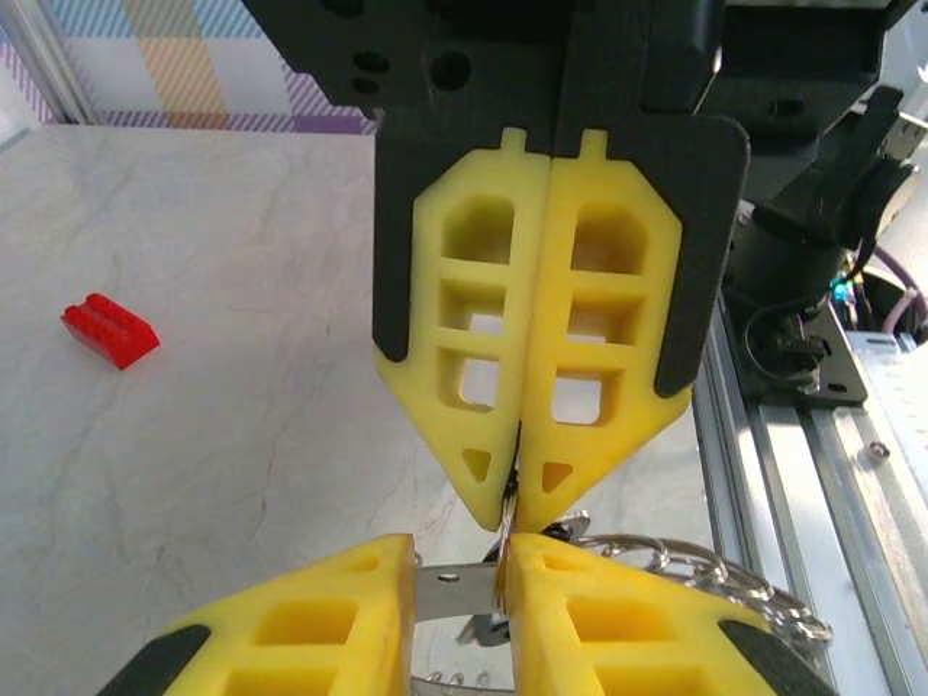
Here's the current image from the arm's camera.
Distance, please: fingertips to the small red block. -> about 14.9 inches
